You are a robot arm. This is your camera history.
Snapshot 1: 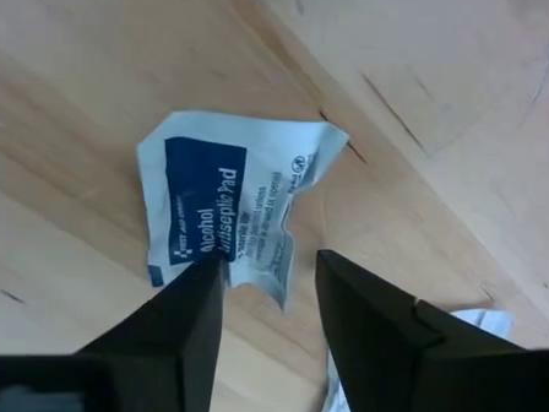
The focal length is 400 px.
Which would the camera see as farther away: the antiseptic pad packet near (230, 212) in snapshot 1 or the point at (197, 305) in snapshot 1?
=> The antiseptic pad packet near (230, 212) in snapshot 1.
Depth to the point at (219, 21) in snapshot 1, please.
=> 0.078m.
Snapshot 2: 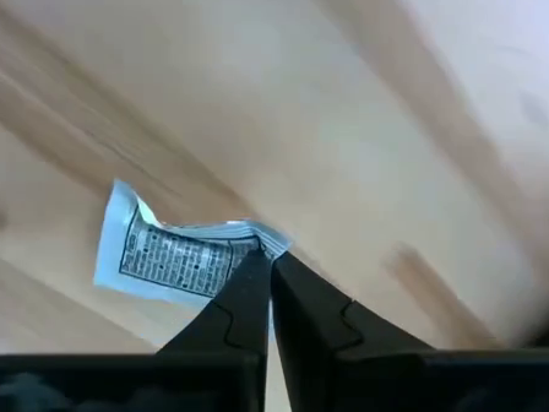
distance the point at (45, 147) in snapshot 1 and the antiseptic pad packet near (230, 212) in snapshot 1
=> 0.044m.
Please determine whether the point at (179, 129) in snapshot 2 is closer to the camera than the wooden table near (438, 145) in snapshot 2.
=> Yep.
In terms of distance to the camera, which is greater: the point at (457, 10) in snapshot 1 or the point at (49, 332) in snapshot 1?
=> The point at (49, 332) in snapshot 1.
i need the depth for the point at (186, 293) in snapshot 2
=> 0.125m.
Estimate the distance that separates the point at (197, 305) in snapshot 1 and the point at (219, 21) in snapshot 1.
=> 0.055m.
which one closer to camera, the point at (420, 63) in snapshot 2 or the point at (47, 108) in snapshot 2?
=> The point at (47, 108) in snapshot 2.
